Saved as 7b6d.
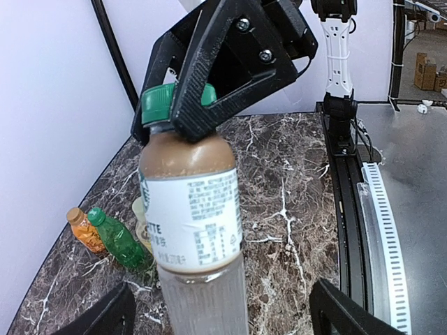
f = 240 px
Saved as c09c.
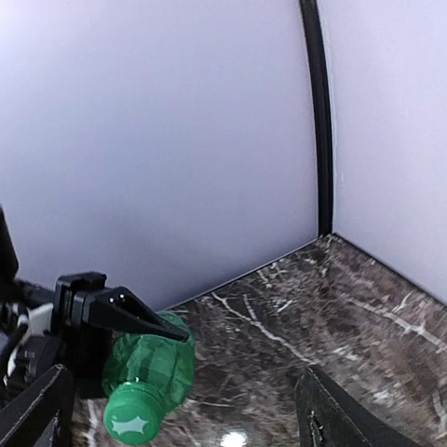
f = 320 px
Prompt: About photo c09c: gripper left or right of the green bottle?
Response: Right

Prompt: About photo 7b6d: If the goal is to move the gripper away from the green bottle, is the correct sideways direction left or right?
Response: Right

